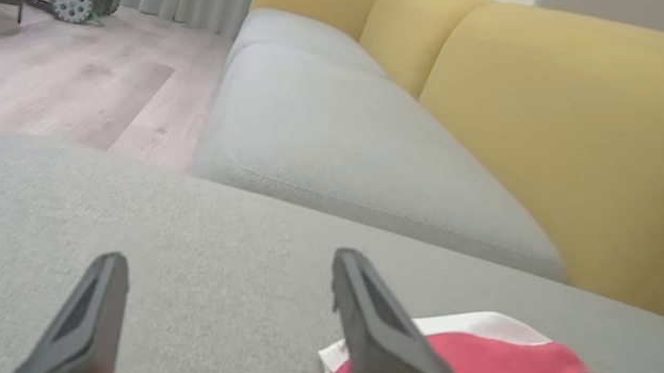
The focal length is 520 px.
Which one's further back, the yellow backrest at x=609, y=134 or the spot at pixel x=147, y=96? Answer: The spot at pixel x=147, y=96.
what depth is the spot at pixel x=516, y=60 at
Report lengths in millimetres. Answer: 1285 millimetres.
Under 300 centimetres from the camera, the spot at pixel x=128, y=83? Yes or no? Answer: Yes.
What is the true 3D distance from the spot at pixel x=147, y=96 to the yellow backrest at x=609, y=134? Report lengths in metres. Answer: 1.485 metres.
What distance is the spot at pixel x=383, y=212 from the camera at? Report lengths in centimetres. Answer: 74.6 centimetres.
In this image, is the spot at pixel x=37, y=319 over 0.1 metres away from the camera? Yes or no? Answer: Yes.
